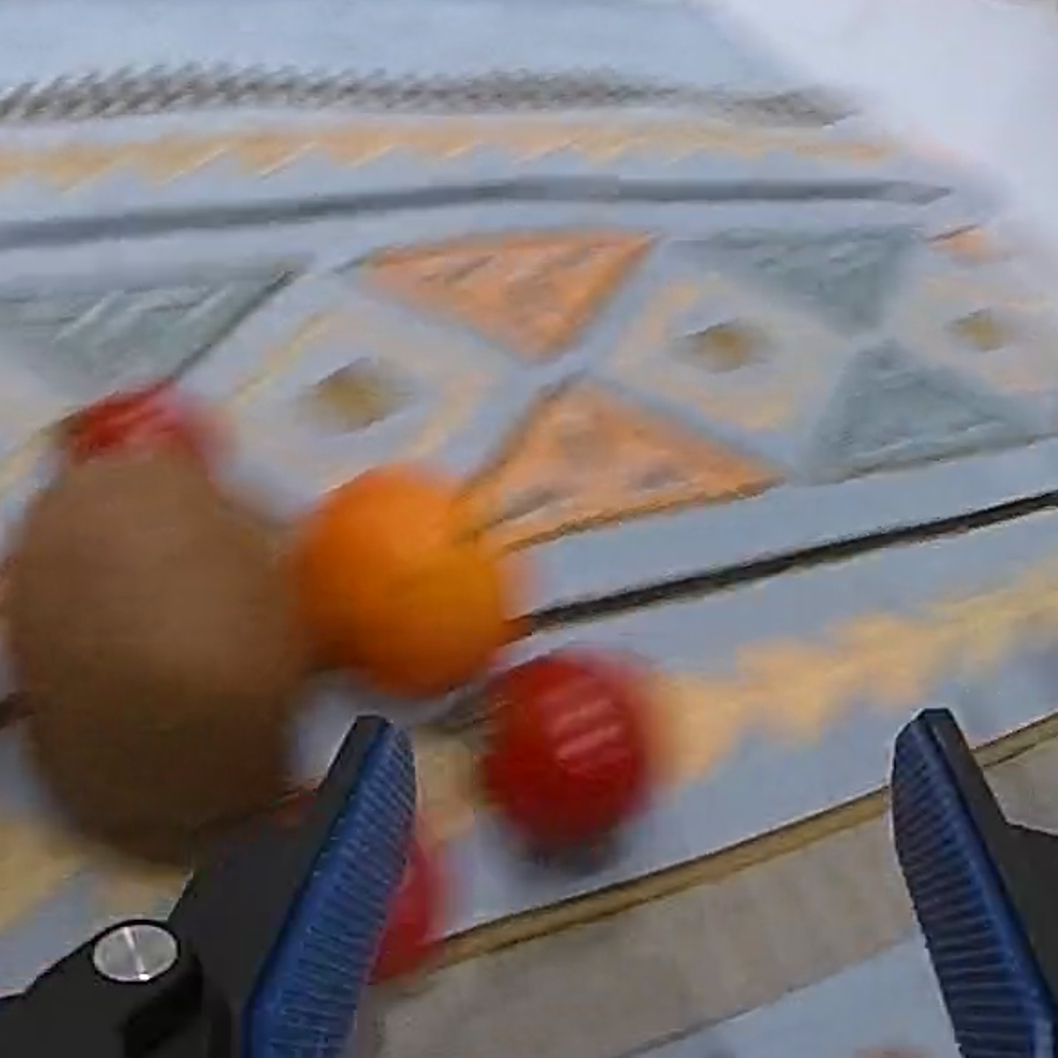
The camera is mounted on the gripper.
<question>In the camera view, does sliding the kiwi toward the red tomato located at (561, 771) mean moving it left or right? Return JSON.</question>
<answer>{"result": "right"}</answer>
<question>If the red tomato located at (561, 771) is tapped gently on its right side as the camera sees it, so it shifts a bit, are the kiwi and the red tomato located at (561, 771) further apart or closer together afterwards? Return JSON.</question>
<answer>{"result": "closer together"}</answer>
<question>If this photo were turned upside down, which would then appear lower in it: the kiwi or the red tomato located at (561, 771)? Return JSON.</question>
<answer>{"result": "the kiwi"}</answer>
